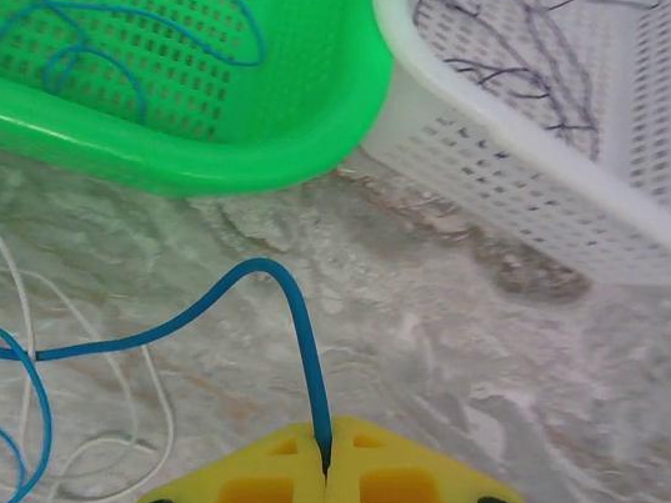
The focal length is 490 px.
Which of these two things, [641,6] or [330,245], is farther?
[641,6]

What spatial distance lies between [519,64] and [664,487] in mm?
292

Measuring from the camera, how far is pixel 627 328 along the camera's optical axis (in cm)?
32.8

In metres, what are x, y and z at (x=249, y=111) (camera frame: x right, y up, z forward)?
(-0.044, 0.072, 0.250)

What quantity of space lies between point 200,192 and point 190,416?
0.109 meters

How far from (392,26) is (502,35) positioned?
8.86 inches

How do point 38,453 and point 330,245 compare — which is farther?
point 330,245

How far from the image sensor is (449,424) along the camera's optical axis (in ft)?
0.825

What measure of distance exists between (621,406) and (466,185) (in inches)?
7.00

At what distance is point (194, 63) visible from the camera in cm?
24.8

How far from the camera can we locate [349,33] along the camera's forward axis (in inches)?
7.12

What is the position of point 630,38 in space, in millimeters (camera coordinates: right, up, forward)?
(243, 176, 410)

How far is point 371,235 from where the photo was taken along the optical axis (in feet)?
0.878

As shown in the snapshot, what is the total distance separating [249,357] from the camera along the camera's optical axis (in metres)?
0.220

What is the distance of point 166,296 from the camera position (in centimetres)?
21.3

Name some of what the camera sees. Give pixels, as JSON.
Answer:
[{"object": "dark cable", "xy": [512, 71]}, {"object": "blue cable", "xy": [221, 288]}]

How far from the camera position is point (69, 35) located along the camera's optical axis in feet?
0.740

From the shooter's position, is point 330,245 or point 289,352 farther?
point 330,245
